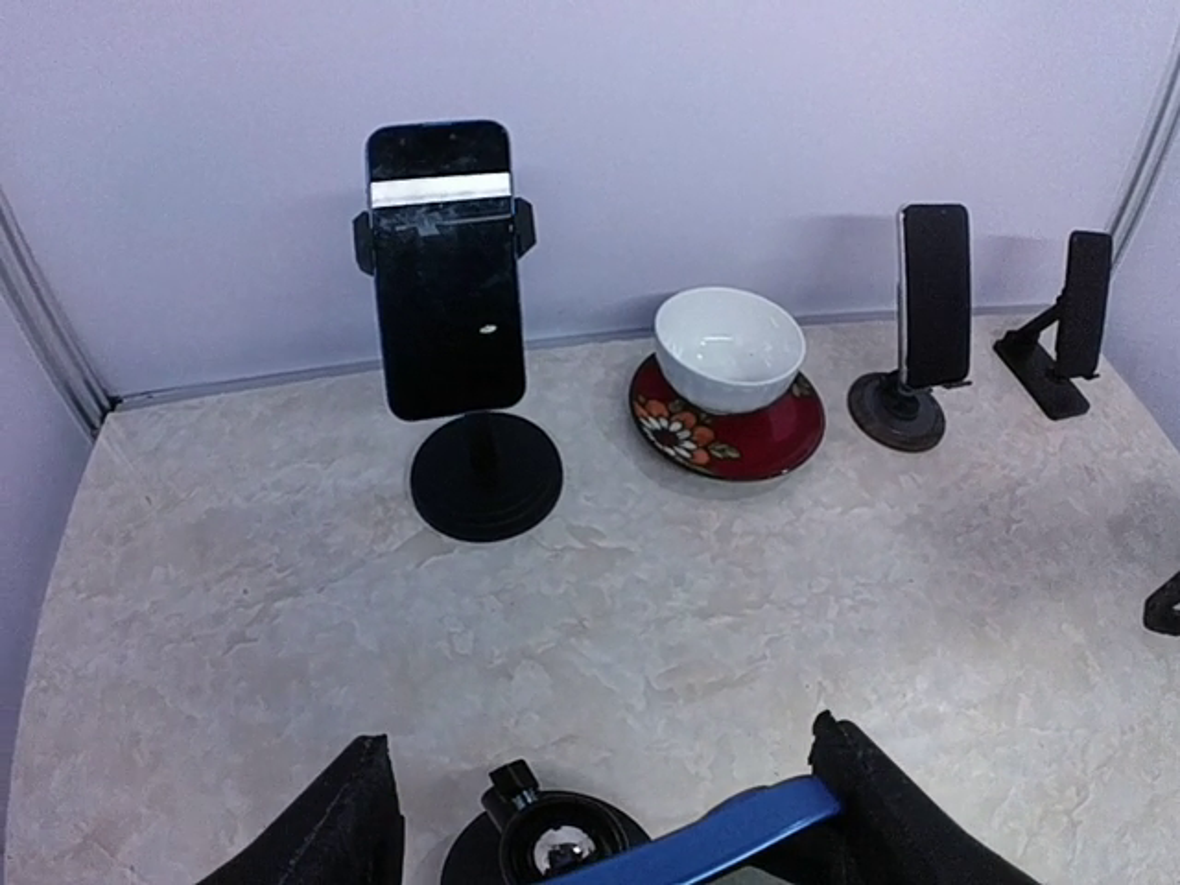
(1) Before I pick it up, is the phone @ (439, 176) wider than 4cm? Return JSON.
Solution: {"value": true}
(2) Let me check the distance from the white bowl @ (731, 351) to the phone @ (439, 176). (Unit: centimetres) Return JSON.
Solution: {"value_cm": 30.8}
